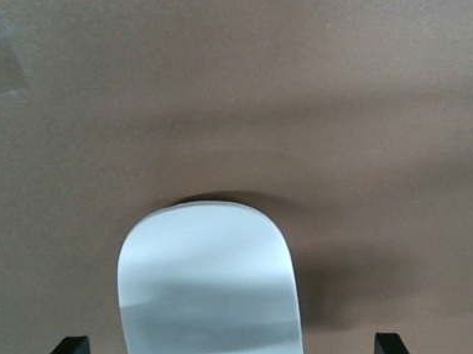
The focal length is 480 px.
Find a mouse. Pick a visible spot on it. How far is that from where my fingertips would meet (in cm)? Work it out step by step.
Where the fingertips would meet: at (235, 343), depth ≈ 16.4 cm
Mouse: at (207, 284), depth ≈ 15.8 cm
Forward = object depth - fingertip depth = 15.8 - 16.4 = -0.6 cm
Right of the fingertips ≈ -0.9 cm
Down from the fingertips ≈ -2.2 cm
Total distance = √(forward² + right² + down²) = √((-0.6)² + (-0.9)² + (-2.2)²) = 2.5 cm
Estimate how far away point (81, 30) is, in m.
0.138
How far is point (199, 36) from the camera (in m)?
0.139
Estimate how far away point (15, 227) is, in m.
0.162
